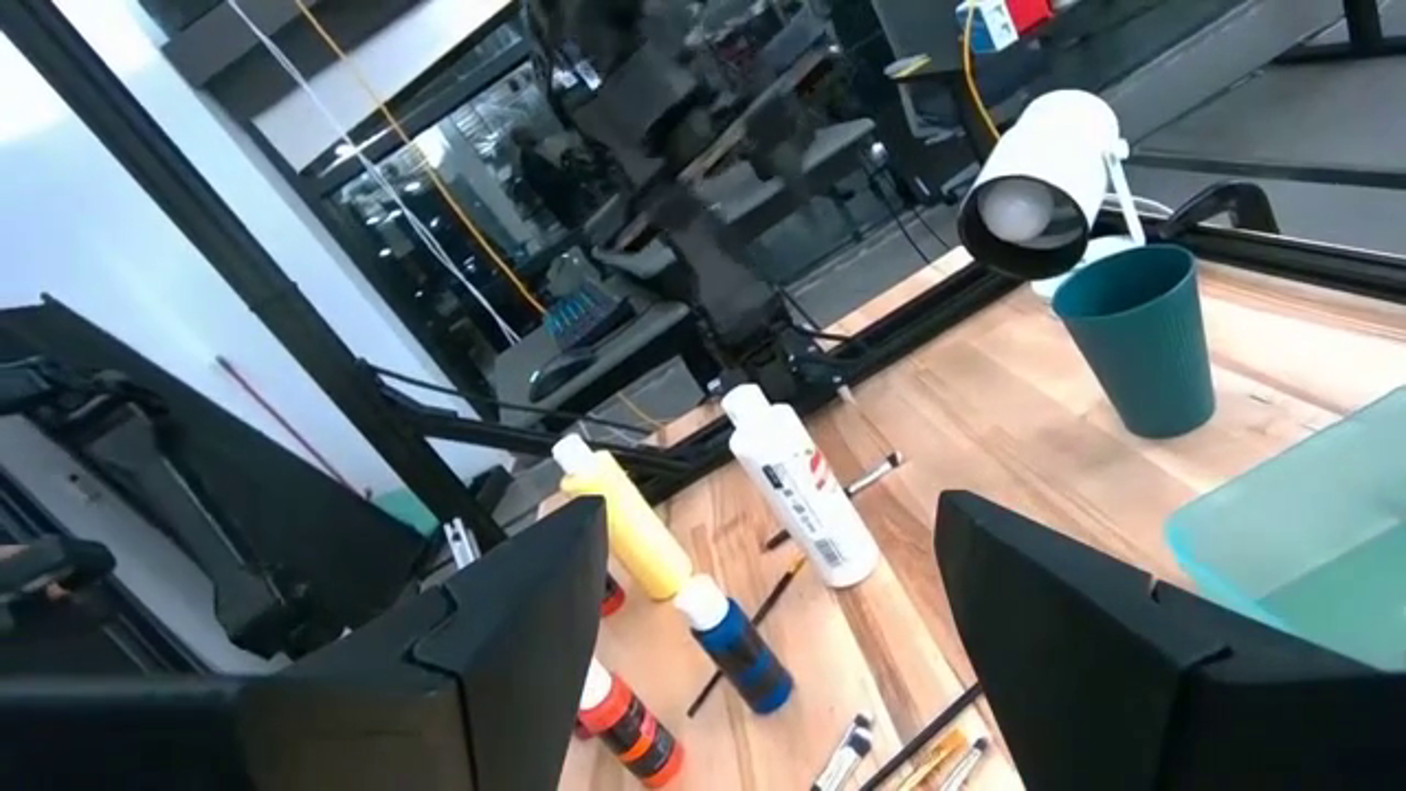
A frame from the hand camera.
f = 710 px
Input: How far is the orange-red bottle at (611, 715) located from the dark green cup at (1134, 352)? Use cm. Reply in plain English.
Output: I get 38.7 cm.
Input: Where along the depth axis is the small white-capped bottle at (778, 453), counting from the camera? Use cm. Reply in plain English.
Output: The depth is 46.5 cm.
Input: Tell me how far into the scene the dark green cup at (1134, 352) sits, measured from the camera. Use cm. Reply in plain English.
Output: Its depth is about 42.9 cm.
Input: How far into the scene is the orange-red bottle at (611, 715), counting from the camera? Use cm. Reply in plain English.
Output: The depth is 43.1 cm.
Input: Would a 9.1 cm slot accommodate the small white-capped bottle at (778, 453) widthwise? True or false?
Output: True.
